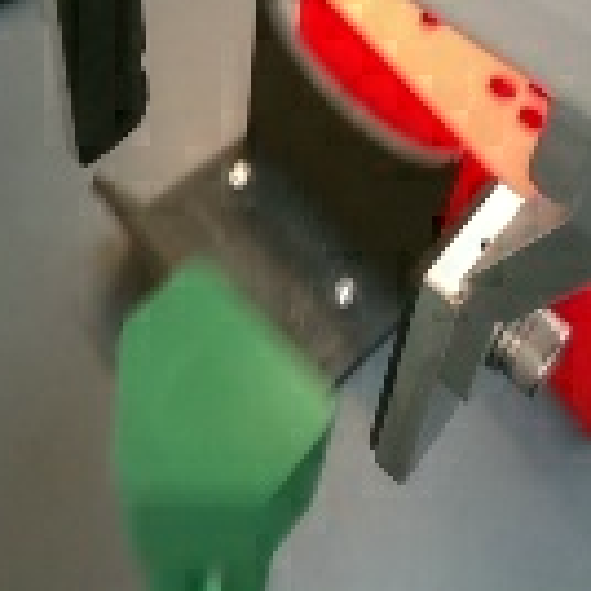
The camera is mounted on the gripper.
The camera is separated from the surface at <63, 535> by 26 centimeters.
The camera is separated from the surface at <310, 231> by 35 centimeters.
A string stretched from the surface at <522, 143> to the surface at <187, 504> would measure 26 centimeters.
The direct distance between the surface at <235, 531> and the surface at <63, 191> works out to 27 centimeters.
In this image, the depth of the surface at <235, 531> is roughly 12 centimeters.
